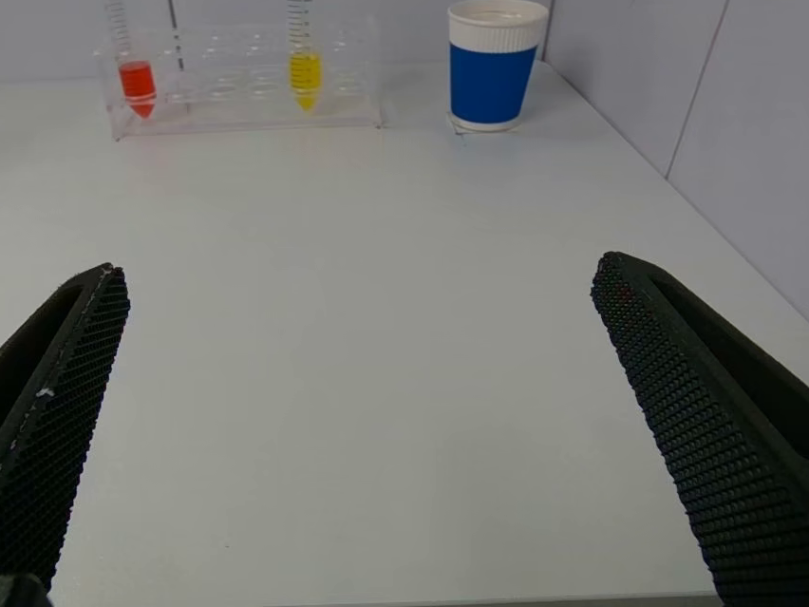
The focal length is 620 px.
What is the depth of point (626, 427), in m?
0.269
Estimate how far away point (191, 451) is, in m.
0.269
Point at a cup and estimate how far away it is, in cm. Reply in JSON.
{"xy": [496, 26], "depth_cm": 46.1}
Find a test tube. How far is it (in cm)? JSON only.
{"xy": [138, 83], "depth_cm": 52.7}
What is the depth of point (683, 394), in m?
0.093
